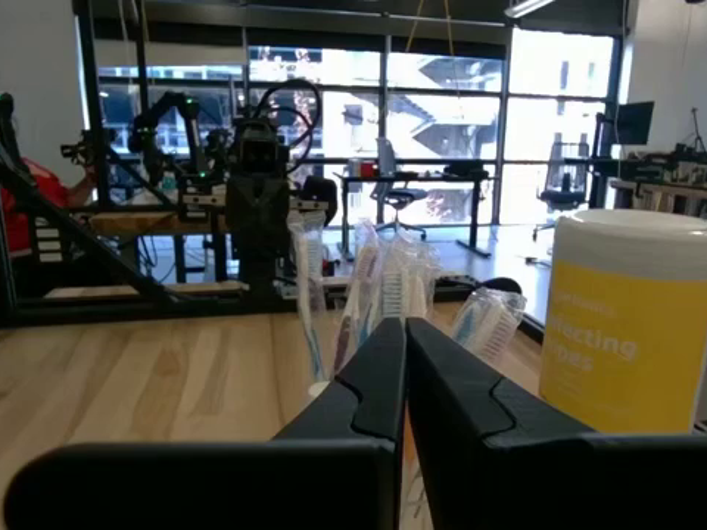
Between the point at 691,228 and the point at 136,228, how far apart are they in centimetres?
161.6

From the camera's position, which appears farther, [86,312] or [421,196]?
[421,196]

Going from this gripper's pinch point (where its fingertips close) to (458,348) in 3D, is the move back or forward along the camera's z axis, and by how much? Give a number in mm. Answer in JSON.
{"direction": "back", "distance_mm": 21}

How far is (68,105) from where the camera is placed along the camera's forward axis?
3332 millimetres

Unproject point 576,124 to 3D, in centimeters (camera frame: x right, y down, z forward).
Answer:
(227.4, -143.2, 478.0)

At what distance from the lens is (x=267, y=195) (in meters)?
0.567

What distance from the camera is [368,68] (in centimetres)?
436.5

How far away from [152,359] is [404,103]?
4351mm

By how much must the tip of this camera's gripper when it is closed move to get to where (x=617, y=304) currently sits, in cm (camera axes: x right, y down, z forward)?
(15.1, 0.7, 18.4)

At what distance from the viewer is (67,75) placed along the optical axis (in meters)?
3.292

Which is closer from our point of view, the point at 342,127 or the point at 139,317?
the point at 139,317

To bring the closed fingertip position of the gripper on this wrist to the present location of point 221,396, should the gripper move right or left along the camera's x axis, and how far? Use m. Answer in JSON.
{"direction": "left", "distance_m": 0.150}

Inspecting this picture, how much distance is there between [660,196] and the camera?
335.2 centimetres

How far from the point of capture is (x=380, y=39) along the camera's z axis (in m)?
4.335

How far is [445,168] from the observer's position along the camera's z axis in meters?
4.511

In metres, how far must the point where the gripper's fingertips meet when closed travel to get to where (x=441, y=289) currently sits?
0.713

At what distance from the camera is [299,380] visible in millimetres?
538

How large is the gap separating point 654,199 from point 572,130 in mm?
1664

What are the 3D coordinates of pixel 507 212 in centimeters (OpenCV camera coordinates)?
(158.2, -53.8, 487.0)

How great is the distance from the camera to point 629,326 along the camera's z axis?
29.0 cm

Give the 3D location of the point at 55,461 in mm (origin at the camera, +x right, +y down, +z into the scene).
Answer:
(-21, 14, 34)

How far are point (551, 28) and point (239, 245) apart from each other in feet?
16.085

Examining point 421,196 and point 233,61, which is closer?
point 233,61

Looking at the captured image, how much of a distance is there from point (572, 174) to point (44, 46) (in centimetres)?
443.7

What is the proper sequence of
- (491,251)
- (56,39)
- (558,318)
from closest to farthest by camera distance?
(558,318) → (56,39) → (491,251)

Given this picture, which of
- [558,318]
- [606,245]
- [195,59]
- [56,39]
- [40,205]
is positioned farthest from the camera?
[195,59]

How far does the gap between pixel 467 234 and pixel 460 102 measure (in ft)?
4.228
